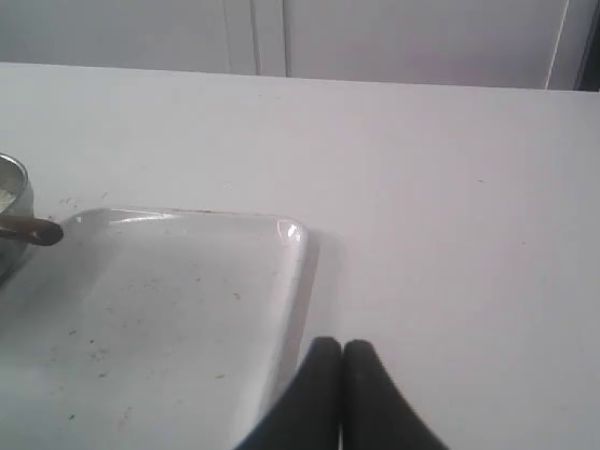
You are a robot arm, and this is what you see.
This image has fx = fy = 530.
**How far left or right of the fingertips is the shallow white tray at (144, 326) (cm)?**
left by 12.8 cm

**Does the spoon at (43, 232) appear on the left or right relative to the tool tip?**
left

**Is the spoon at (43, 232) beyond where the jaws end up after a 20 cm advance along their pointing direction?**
yes

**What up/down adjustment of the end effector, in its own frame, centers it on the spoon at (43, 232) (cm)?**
down by 5.9 cm

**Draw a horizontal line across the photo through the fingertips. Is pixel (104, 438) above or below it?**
below

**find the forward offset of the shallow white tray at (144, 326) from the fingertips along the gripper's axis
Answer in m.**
0.210 m

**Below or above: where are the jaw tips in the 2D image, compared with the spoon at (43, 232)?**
below

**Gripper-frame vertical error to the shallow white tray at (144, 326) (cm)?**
down by 10.9 cm

